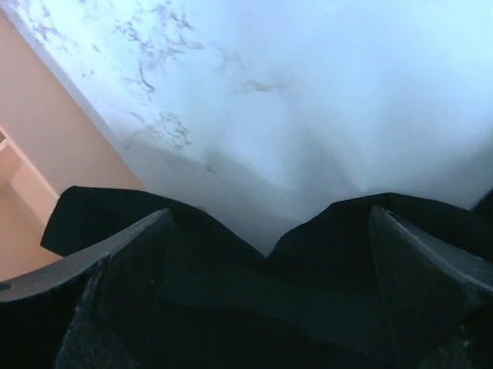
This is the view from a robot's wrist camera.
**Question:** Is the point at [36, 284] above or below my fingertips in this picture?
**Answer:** below

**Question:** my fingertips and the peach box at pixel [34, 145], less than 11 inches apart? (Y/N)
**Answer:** Y

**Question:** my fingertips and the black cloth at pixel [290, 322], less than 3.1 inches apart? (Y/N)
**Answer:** Y

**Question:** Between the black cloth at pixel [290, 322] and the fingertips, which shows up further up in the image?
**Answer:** the fingertips

